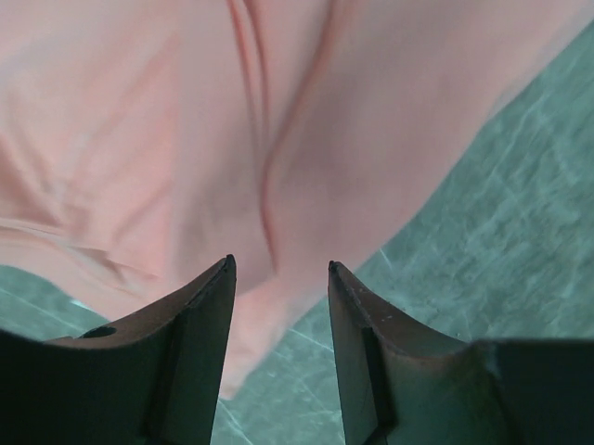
What is the true 3D distance from point (x=549, y=260) to the pink cloth at pixel (x=233, y=139) (cm)? Answer: It comes to 19.4 centimeters.
For point (x=278, y=387) and point (x=566, y=178), which is farther from the camera? Answer: point (x=278, y=387)
What's the distance from my viewpoint to the pink cloth at pixel (x=233, y=139) (cm)? Answer: The depth is 18.7 centimeters.
If I'm looking through this camera, how far away is point (x=562, y=99) (cm)? Answer: Point (x=562, y=99) sits about 17.4 centimeters away.
